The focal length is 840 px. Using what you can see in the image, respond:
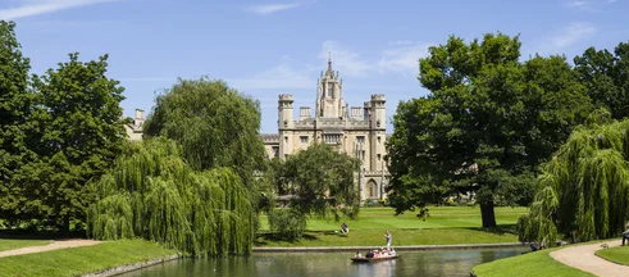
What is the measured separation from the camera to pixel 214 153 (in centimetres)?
5088

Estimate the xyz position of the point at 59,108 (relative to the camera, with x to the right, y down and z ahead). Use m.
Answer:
(-15.43, -1.82, 51.20)

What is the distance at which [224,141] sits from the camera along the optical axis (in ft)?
169

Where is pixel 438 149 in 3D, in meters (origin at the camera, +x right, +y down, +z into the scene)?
(9.25, 0.81, 62.32)

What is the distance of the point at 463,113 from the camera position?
60.5 metres

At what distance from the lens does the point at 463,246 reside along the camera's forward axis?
53867 mm

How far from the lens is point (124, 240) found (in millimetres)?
42842

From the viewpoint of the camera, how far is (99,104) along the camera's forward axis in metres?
51.7

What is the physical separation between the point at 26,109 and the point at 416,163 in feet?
89.9

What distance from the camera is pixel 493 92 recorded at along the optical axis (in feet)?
193

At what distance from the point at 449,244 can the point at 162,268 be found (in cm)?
2236

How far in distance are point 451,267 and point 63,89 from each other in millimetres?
25657

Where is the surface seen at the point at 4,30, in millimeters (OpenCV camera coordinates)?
(-19062, -6655, 52135)

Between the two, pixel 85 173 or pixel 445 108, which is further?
pixel 445 108

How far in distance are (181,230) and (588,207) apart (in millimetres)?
20613

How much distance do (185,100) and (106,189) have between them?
9.52 metres

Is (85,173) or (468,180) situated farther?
(468,180)

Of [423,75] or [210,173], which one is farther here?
[423,75]

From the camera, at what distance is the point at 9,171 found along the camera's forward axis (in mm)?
48069

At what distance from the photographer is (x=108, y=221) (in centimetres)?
4347

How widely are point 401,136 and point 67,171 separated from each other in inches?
1005
